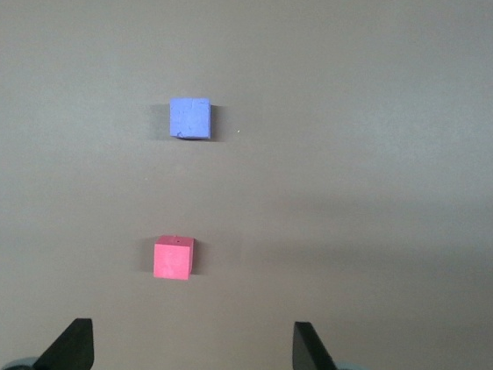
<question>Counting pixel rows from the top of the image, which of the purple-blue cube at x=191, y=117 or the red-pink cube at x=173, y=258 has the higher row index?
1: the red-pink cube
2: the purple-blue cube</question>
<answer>1</answer>
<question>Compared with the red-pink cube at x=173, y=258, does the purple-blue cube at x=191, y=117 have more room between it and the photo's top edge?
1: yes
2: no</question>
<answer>2</answer>
